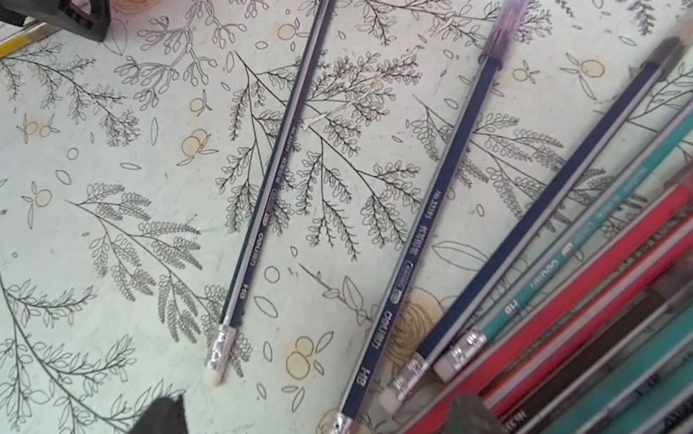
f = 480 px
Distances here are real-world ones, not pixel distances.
How far from point (377, 36) is point (588, 385)? Answer: 0.15 m.
How far from point (669, 201) is point (604, 74)? Answer: 0.06 m.
How far from point (297, 309) is point (547, 69)? Answer: 0.14 m.
Does the camera see point (669, 201) from a shorter distance than point (377, 36)? (yes/no) Answer: Yes.
What margin of depth does point (547, 69) have over point (588, 385)? Answer: 0.04 m.
